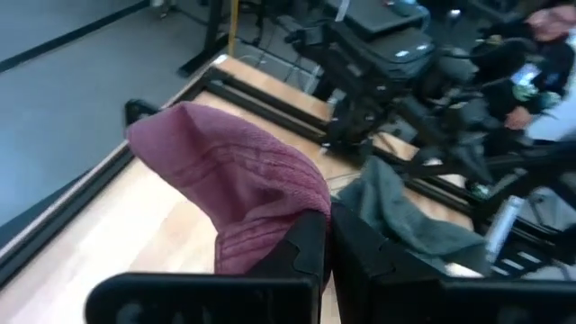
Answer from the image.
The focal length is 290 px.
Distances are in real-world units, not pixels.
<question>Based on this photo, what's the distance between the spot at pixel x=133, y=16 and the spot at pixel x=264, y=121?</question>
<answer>199.3cm.</answer>
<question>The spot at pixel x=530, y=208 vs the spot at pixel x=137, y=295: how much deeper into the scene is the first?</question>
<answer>76.1cm.</answer>
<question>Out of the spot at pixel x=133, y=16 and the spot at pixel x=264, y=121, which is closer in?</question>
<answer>The spot at pixel x=264, y=121.</answer>
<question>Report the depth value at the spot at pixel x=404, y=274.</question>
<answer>5.7cm.</answer>
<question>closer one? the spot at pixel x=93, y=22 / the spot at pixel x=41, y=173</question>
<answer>The spot at pixel x=41, y=173.</answer>
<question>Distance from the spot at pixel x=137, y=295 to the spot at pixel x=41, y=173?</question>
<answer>148.2cm.</answer>
